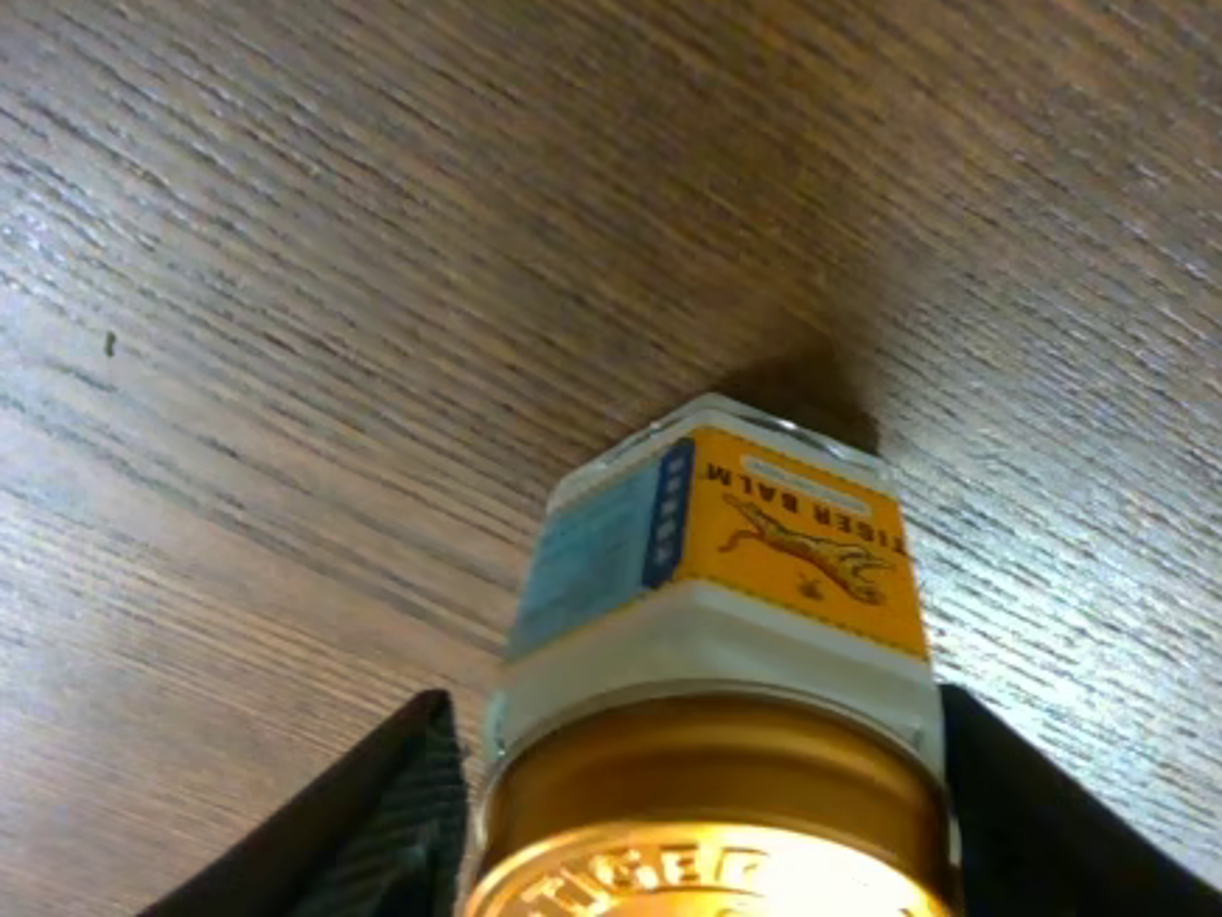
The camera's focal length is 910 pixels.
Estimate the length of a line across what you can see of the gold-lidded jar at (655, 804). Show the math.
True size ≈ 3.6 cm
Opposite edges: (483, 804), (943, 804)
Size in the image = 943 − 483 = 460 px
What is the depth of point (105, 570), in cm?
12.4
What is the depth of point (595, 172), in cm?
9.0
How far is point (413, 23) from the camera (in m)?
0.084
